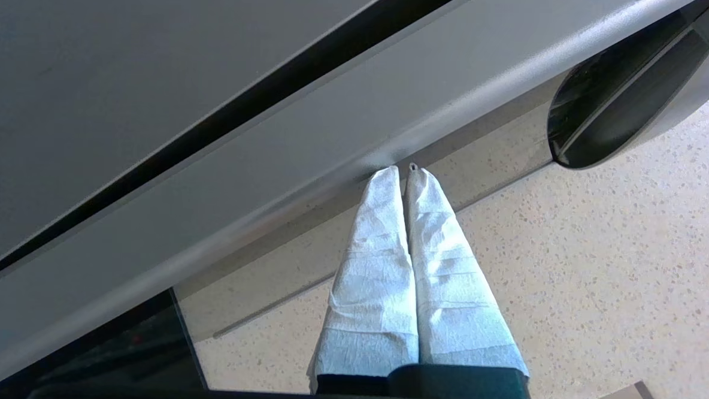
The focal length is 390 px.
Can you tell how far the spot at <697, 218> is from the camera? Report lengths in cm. roughly 31.3 cm
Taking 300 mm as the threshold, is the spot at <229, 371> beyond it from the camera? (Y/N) Y
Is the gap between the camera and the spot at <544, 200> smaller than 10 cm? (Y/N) N
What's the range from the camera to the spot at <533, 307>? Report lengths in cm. roughly 33.6 cm
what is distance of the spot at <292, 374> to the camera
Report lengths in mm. roughly 388 mm
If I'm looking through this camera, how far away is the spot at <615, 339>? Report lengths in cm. roughly 31.6 cm
